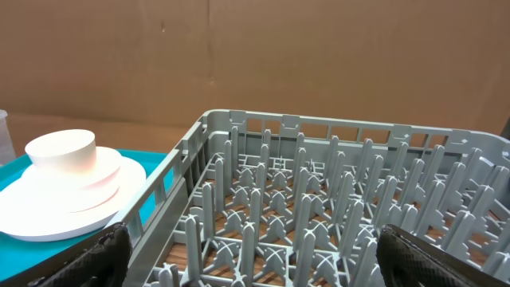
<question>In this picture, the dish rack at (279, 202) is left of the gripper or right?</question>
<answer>right</answer>
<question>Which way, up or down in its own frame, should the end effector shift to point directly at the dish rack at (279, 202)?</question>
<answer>down</answer>
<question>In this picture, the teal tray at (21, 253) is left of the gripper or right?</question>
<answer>left</answer>
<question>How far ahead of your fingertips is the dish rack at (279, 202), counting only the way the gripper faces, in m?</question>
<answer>approx. 0.22 meters</answer>
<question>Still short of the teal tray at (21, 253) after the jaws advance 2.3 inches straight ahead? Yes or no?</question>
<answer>yes</answer>
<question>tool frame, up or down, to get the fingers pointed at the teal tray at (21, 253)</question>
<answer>down</answer>
